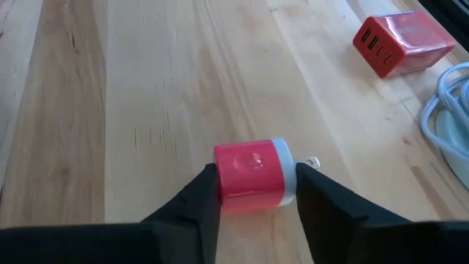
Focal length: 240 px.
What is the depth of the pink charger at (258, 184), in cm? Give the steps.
Physical size ≈ 3.0 cm
Endpoints: (252, 142), (262, 209)
Apparent size = √((262 - 252)² + (209 - 142)²) = 68 px
Distance = focal length · physical size / apparent size = 240 · 3.0 / 68 = 10.6 cm
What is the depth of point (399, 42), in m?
0.171
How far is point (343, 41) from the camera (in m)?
0.203
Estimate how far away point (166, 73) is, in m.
0.156
